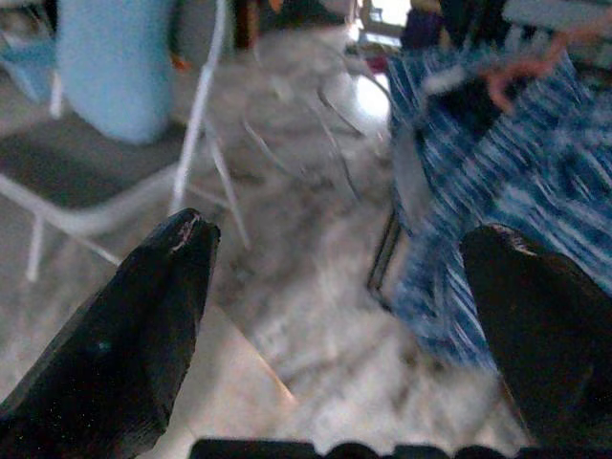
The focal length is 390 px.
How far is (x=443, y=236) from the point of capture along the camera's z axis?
32.8cm

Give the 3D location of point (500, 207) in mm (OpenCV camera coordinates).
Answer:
(131, -13, 258)

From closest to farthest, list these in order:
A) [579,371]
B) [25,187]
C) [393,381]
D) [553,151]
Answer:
[579,371]
[553,151]
[25,187]
[393,381]

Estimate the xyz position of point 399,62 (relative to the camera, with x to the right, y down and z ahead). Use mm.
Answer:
(97, -169, 397)

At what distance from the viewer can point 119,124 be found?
2.513 feet

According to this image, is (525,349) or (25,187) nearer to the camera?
(525,349)

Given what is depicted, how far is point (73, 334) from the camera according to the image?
0.201ft

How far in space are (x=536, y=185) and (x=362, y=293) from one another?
32.31 inches

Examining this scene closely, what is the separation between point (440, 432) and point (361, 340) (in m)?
0.250

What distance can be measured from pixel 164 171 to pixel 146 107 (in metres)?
0.125

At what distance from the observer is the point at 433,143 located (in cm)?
36.3

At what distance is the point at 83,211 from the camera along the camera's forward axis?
2.132 ft

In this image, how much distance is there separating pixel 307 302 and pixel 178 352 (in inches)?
37.16

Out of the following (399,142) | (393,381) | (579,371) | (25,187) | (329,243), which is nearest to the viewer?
(579,371)

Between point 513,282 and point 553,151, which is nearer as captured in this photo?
point 513,282

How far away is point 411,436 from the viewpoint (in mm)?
791

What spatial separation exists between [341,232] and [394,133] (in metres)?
0.793

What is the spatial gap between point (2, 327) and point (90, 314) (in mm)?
1092

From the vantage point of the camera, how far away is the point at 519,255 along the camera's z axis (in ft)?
0.266

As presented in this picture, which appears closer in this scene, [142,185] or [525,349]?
[525,349]

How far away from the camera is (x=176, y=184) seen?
76.5cm

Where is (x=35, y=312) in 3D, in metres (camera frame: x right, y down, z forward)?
(-0.652, 0.208, 0.929)

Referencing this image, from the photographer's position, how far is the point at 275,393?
0.840 metres
